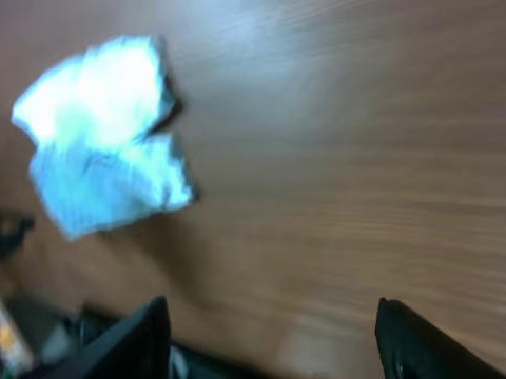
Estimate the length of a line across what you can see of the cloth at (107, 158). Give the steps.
Actual size ≈ 19.1 cm
Edges: (78, 56), (126, 222)
Size in pixels = √((126 - 78)² + (222 - 56)²) = 173 px
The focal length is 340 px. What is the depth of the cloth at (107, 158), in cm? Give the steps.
Distance = focal length × actual size / size in pixels = 340 × 19.1 / 173 = 37.5 cm
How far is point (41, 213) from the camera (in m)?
0.58
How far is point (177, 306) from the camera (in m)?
0.45
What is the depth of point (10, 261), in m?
0.81
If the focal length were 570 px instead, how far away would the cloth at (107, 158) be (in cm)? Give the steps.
Distance = focal length × actual size / size in pixels = 570 × 19.1 / 173 = 62.9 cm
